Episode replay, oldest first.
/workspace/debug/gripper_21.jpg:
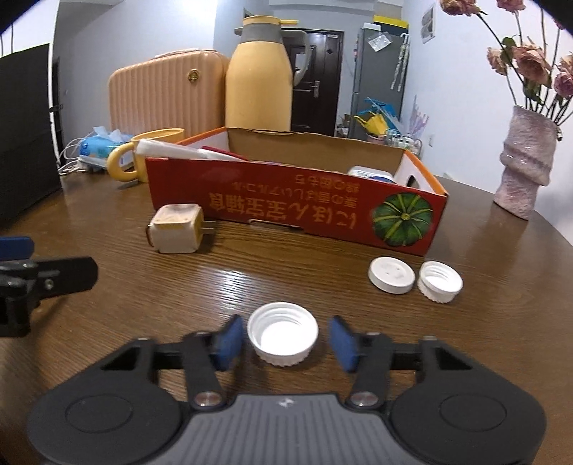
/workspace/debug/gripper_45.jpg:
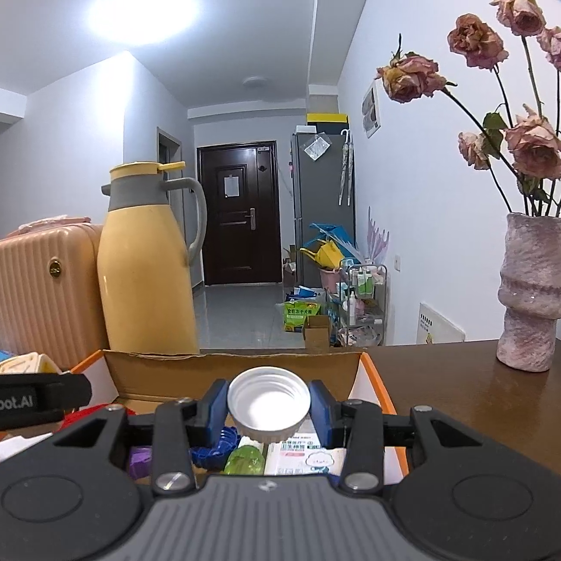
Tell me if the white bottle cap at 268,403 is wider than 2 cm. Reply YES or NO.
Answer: YES
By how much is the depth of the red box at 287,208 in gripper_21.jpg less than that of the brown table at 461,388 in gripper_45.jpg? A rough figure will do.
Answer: 11 cm
